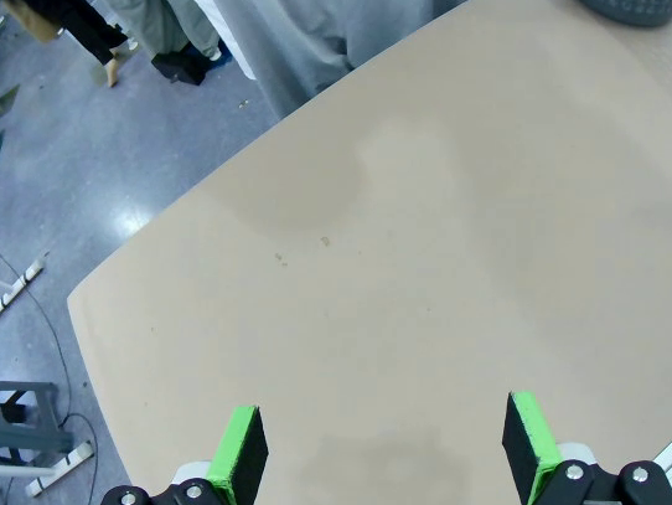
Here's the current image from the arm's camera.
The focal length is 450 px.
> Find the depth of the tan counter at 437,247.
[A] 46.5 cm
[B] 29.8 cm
A
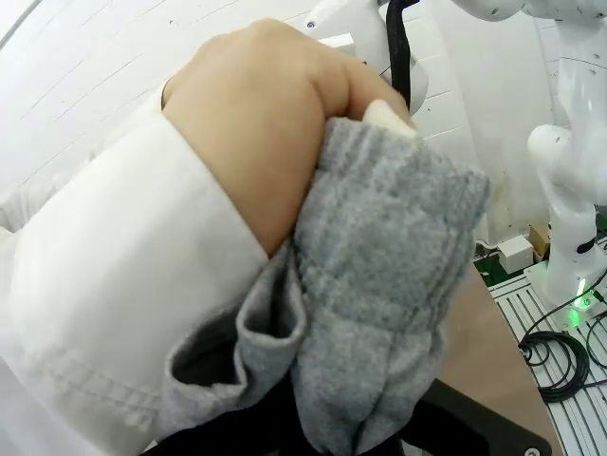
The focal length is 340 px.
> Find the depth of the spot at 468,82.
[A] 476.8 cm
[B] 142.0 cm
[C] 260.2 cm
B
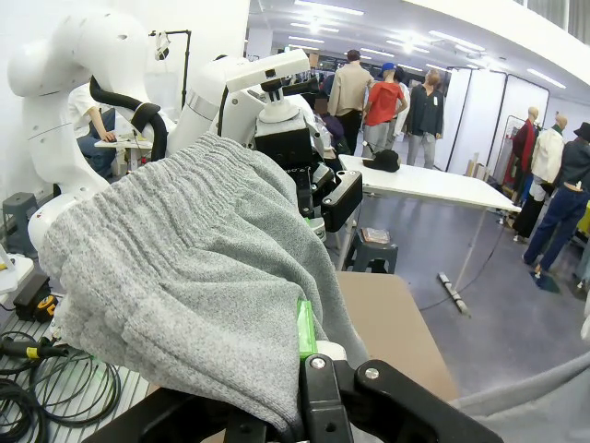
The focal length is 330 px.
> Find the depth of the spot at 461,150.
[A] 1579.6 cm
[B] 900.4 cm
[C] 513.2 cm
C
